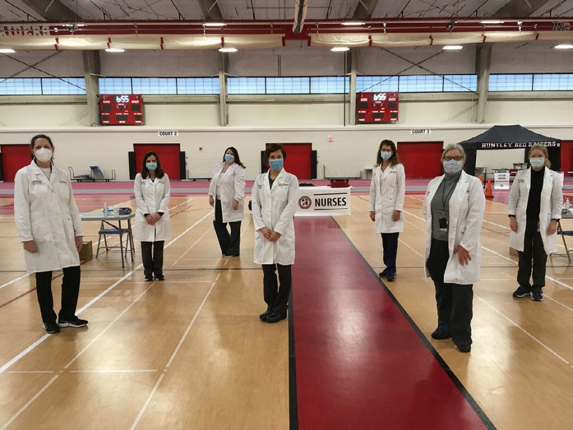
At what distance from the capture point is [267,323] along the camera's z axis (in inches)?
161

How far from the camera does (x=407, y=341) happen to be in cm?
364

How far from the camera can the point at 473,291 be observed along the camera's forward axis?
197 inches

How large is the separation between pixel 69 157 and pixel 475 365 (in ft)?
78.1

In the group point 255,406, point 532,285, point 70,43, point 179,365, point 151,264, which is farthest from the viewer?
point 70,43

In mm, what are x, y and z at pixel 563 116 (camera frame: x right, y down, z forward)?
(15586, -5547, 22141)

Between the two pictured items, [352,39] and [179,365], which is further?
[352,39]

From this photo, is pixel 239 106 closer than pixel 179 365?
No

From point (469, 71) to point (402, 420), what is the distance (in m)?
23.6

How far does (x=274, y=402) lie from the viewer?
272 centimetres

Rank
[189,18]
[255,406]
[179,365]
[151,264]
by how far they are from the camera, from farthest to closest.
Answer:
[189,18], [151,264], [179,365], [255,406]

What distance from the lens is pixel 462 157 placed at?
337 centimetres

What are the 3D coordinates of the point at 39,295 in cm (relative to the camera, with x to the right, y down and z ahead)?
(-238, 77, 380)

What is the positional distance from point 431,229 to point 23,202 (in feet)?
12.2

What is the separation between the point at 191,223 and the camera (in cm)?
1042

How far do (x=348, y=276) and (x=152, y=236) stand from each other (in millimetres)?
2806

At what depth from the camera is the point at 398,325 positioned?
4.01 m

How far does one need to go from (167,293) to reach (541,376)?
405 centimetres

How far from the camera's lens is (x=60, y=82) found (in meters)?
21.8

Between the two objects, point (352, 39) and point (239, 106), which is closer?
point (352, 39)

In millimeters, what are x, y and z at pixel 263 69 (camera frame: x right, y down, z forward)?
(-1269, -8184, 22109)

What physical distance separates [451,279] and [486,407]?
998 millimetres

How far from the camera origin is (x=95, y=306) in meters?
4.62
